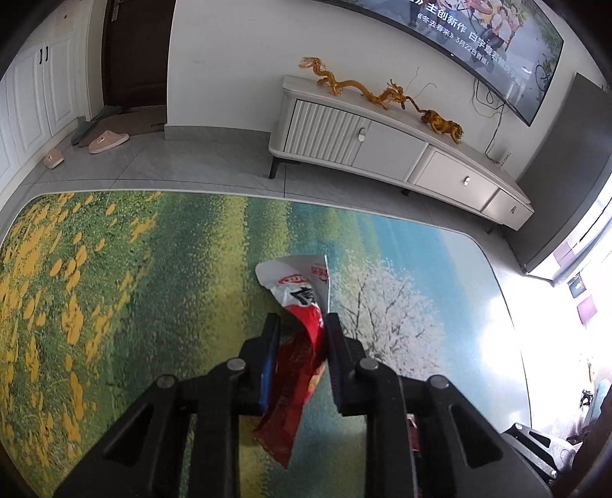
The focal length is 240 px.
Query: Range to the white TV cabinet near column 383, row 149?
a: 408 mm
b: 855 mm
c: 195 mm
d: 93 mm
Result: b
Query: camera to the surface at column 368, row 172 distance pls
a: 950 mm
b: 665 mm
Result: a
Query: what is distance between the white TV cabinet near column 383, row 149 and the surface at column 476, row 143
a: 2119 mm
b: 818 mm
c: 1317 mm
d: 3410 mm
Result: b
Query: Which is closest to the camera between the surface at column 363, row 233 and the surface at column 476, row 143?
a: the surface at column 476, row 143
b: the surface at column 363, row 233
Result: b
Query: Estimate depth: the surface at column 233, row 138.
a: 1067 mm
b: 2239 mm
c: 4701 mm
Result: a
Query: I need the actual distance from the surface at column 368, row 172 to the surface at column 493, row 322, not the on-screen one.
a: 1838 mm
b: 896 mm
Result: b
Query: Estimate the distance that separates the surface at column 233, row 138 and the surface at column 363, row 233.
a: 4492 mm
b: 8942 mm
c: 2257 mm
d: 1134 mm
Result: d
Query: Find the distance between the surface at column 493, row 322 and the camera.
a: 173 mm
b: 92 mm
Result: a
